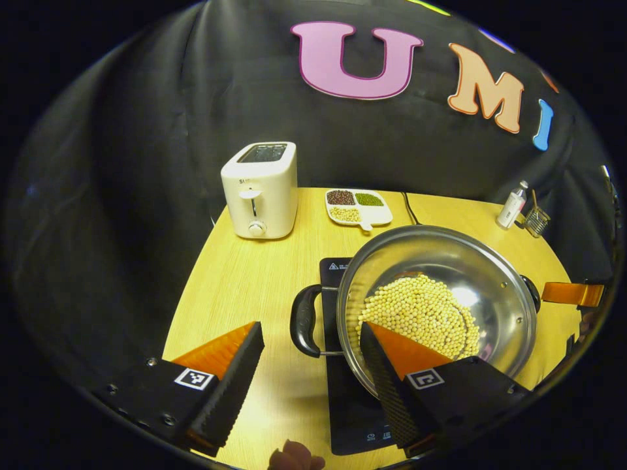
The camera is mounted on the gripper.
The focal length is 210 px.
**Question:** Are the camera and pixel <230, 220> more than 80 centimetres apart? (yes/no)
**Answer:** no

**Question:** Which is the more distant of pixel <481, 194> and pixel <443, 156>? Answer in a sentence.
**Answer:** The farther one is pixel <481, 194>.

**Question:** How far is it from pixel <481, 194> over to pixel <230, 220>? [cm] No need to be exact. Tell me briefly.
**Answer:** Around 83 centimetres.

**Question:** Range to pixel <233, 318>? [cm] No need to be exact. Tell me briefly.
**Answer:** About 27 centimetres from the camera.

**Question:** Could you tell me how far apart pixel <245, 89> and pixel <233, 318> really are? [cm] No need to be exact. Answer in a sentence.
**Answer:** The distance is about 55 centimetres.

